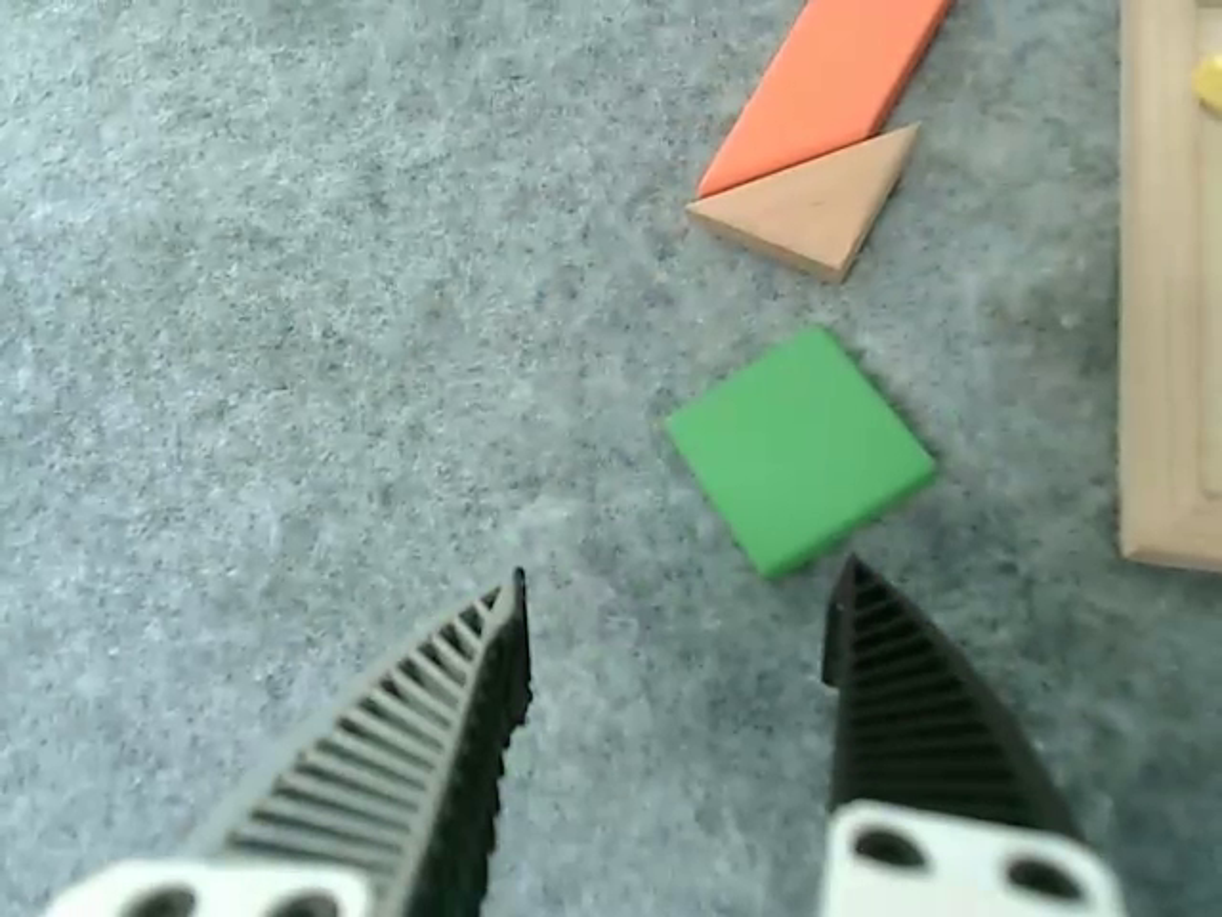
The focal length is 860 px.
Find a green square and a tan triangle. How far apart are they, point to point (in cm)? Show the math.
Green square: pixel (802, 449), depth ~ 14.9 cm
Tan triangle: pixel (812, 197), depth ~ 16.1 cm
Offset in the image plane ~ 4.7 cm
Depth offset = 16.1 - 14.9 = 1.2 cm
Total distance = sqrt(offset in the image plane**2 + depth offset**2) = sqrt(4.7**2 + 1.2**2) = 4.9 cm
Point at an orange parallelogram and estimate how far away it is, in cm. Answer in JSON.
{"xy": [825, 86], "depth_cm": 16.3}
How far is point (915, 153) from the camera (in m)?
0.16
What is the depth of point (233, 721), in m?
0.17
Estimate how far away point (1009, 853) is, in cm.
7.3
